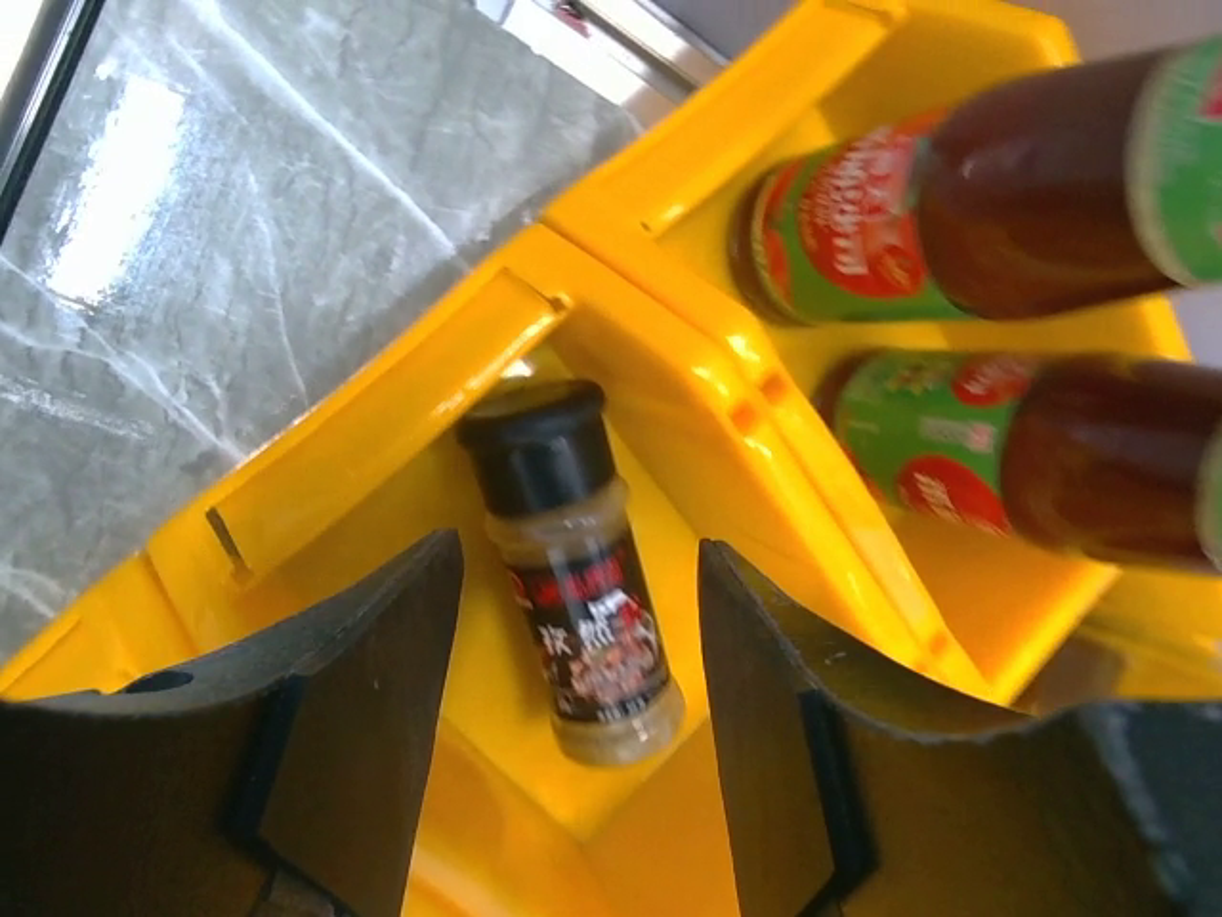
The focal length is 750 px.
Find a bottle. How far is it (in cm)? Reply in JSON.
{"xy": [537, 444], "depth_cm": 18.3}
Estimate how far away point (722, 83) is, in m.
0.196
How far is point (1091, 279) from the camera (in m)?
0.143
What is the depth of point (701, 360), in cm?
15.6
